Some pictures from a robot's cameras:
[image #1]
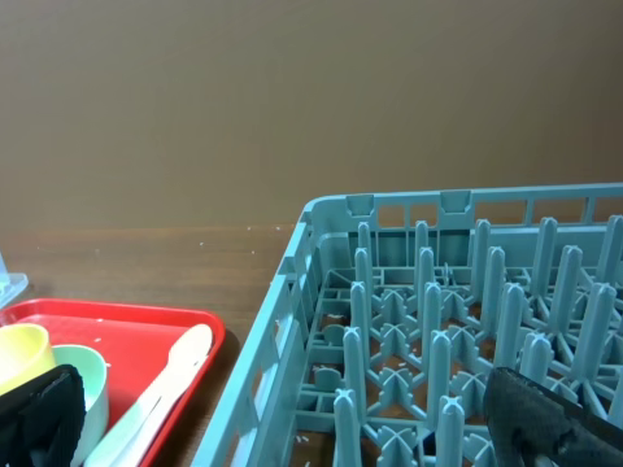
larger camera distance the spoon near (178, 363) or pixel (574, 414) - the spoon near (178, 363)
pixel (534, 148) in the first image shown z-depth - 55.3 centimetres
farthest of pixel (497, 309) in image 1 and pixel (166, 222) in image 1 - pixel (166, 222) in image 1
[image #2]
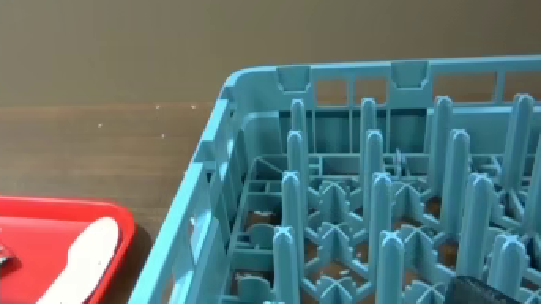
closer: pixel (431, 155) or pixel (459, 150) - pixel (459, 150)
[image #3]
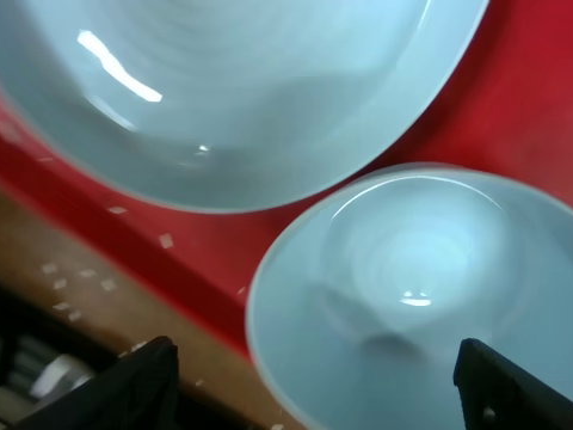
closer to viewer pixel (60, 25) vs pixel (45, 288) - pixel (60, 25)
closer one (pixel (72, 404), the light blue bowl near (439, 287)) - pixel (72, 404)
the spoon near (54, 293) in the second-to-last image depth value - 34.4 centimetres
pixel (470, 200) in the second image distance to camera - 31.9 centimetres
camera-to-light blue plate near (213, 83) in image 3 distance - 15.4 centimetres
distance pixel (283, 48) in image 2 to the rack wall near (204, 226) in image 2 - 33.9 centimetres
